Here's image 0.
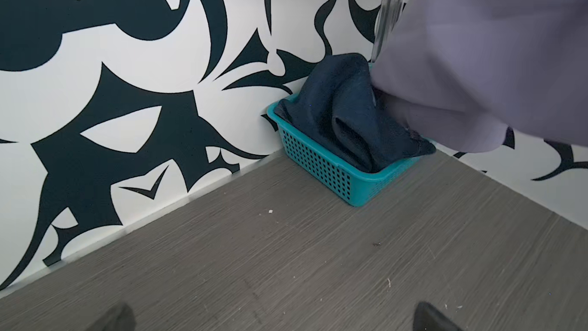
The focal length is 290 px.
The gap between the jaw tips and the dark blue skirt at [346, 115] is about 33.0 centimetres.
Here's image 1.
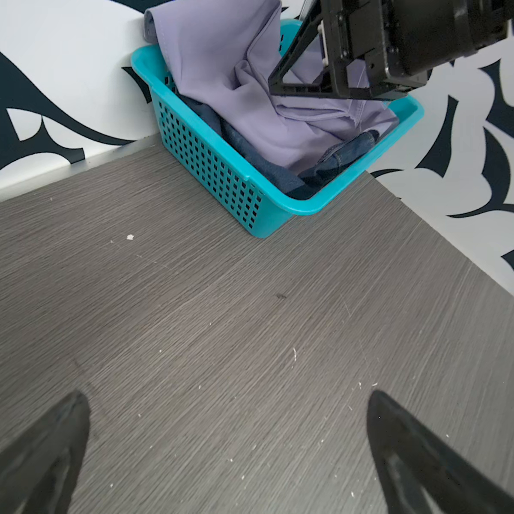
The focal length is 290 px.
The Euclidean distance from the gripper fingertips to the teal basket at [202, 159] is 27.9 centimetres.
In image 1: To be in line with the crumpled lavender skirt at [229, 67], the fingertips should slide 1.4 centimetres right.
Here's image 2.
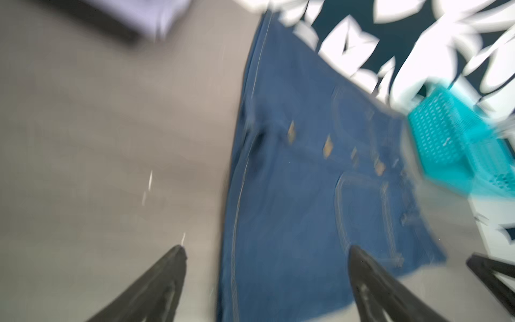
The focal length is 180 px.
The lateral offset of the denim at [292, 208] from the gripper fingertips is 4.5 centimetres right.
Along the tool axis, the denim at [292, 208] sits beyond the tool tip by 13.7 centimetres.
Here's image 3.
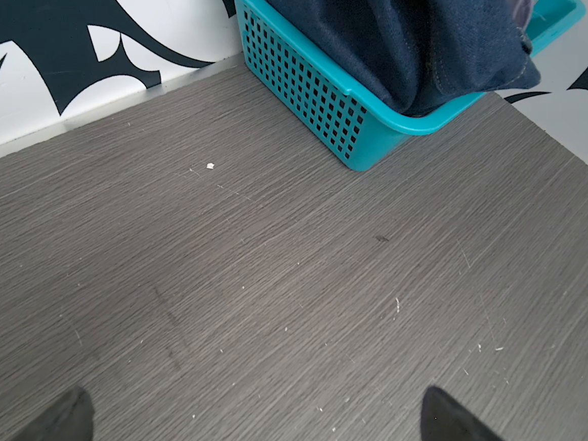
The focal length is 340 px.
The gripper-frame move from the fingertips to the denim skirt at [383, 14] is 9.1 centimetres right, 9.9 centimetres up and 19.6 centimetres forward.
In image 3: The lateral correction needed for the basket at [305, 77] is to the right.
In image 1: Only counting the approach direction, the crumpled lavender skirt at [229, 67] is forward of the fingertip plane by 39.6 centimetres.
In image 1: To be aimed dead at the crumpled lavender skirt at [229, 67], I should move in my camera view up.
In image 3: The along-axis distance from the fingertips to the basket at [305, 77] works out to 28.1 centimetres.
